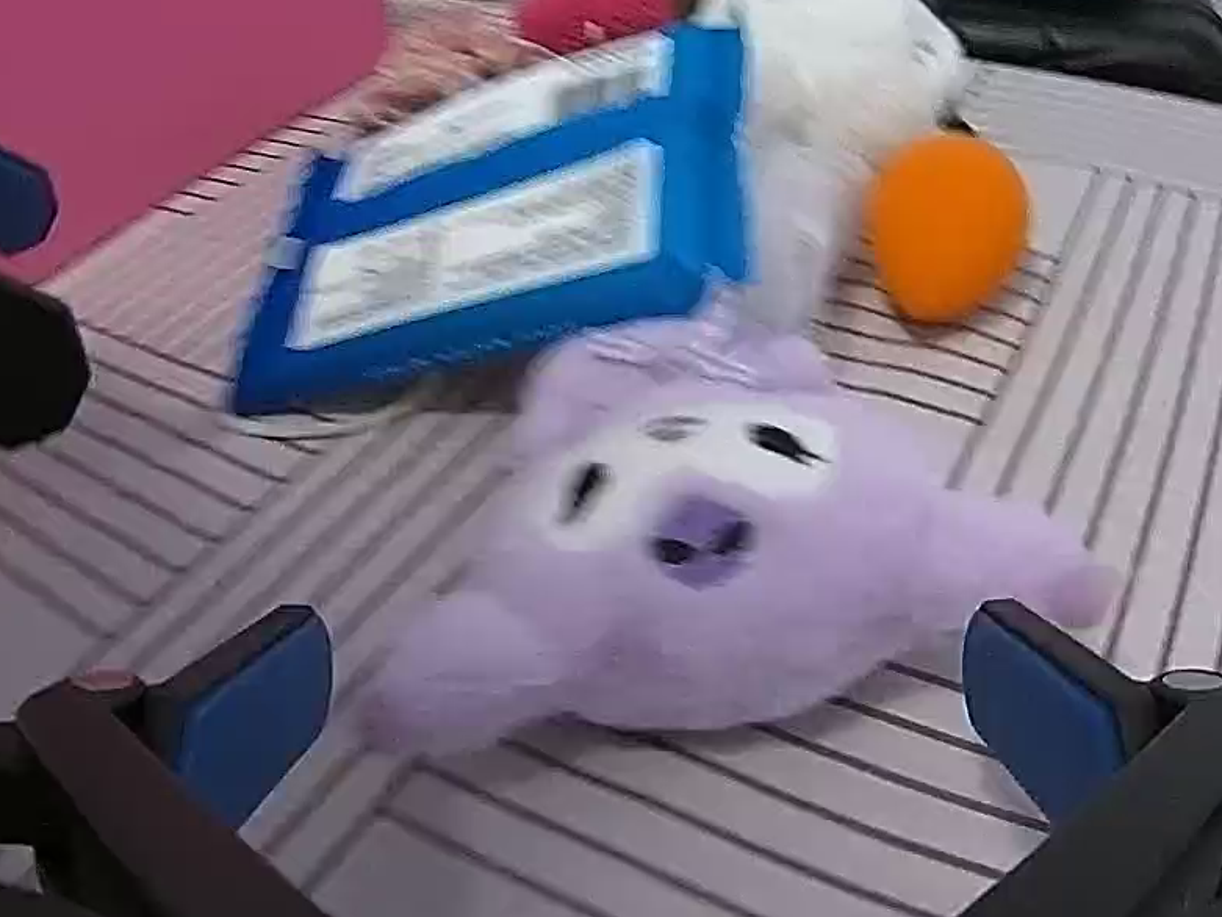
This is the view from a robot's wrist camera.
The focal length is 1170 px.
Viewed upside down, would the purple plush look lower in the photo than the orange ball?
No
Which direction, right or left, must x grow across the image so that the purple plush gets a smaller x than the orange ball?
Right
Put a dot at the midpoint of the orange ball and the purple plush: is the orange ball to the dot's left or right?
Right
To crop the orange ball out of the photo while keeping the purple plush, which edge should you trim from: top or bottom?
Top
